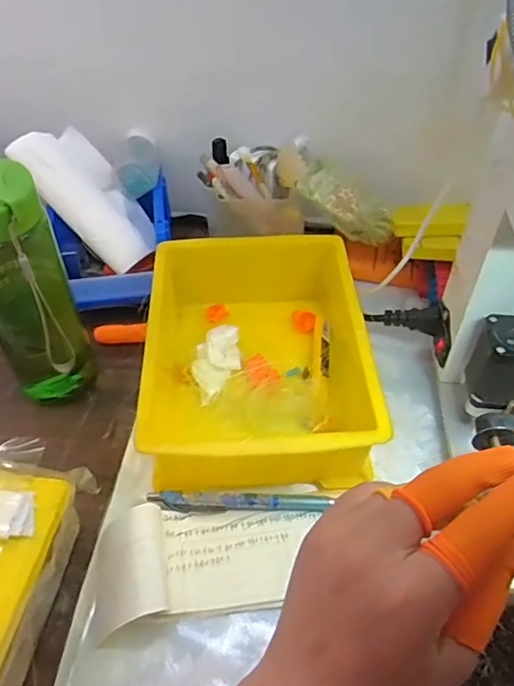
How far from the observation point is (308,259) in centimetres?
53.0

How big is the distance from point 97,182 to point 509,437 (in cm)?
45.3

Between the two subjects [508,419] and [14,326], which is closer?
[508,419]

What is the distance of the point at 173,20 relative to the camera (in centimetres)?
66.6

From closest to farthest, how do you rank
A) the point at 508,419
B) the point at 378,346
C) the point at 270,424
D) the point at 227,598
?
the point at 508,419, the point at 227,598, the point at 270,424, the point at 378,346

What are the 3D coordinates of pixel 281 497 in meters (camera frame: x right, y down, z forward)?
(0.018, 0.116, 0.400)

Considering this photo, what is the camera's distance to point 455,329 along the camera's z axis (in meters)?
0.432

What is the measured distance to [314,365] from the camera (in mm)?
489

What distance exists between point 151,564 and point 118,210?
35.6cm

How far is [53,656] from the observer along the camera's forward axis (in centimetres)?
33.6

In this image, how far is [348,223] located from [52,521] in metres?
0.380

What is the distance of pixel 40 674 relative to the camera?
0.328 m

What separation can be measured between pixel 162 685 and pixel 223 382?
0.233m

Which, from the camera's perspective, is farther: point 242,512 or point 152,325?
point 152,325

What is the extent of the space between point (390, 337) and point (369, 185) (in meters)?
0.149

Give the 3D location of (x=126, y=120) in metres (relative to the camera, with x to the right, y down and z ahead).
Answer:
(-0.169, -0.287, 0.721)

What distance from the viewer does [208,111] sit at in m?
0.673

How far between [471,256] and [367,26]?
0.844ft

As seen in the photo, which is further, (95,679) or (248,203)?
(248,203)

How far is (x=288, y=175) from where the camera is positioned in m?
0.490

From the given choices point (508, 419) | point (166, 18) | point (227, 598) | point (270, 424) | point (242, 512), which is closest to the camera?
point (508, 419)

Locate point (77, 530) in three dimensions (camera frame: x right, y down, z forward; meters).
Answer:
(-0.131, 0.137, 0.390)

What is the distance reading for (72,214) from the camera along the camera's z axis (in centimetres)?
53.5
